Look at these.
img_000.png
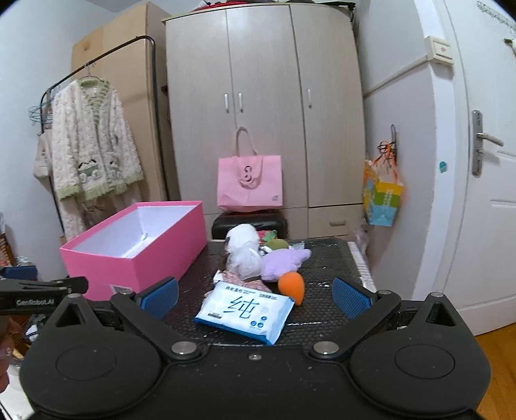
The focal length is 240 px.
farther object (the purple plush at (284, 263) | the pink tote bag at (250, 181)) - the pink tote bag
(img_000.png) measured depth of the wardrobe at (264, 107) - 1.13 metres
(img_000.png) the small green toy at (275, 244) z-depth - 0.49 metres
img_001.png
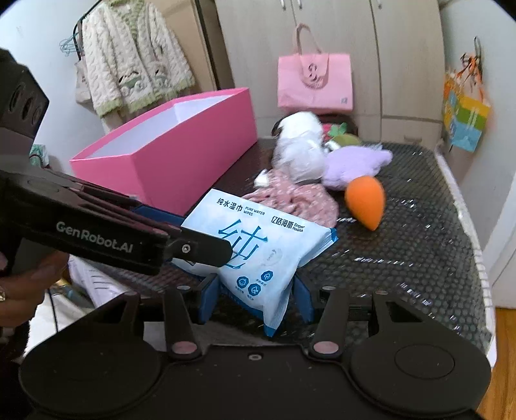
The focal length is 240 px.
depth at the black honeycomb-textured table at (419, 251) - 0.19 metres
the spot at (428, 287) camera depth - 0.16 metres
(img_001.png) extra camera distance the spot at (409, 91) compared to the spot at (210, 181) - 0.46 metres
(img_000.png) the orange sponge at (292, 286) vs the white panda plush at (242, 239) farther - the white panda plush
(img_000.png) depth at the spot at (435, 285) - 0.71 metres
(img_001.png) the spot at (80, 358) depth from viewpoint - 0.04 metres
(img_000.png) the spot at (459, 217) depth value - 0.60 metres
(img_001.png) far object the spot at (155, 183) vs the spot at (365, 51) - the spot at (365, 51)
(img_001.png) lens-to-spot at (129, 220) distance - 0.10 metres
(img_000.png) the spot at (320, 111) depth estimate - 1.13 metres
